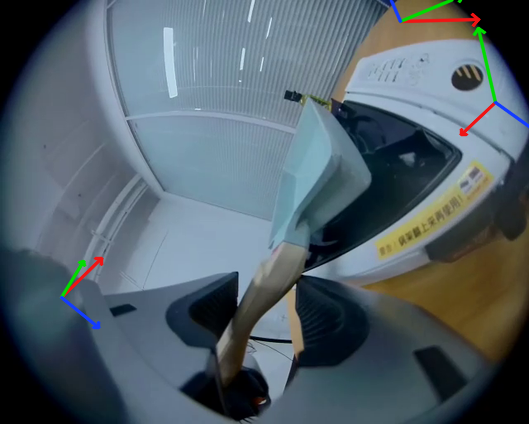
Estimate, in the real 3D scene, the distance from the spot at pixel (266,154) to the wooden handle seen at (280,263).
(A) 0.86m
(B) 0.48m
(A)
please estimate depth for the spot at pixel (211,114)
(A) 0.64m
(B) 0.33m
(A)
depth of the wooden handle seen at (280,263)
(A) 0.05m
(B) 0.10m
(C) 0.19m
(B)
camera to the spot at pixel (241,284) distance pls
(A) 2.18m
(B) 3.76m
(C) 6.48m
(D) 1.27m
(D)
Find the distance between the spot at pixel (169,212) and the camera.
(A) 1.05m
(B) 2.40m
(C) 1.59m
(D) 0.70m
(C)
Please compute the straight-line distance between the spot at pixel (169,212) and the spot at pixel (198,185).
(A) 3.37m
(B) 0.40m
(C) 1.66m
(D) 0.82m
(D)
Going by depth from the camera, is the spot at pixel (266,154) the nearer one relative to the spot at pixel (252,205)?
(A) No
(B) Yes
(B)
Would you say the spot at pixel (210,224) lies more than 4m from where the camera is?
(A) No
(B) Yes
(A)
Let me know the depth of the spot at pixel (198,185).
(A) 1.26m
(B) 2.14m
(A)
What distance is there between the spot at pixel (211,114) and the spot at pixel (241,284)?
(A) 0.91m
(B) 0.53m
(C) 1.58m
(C)
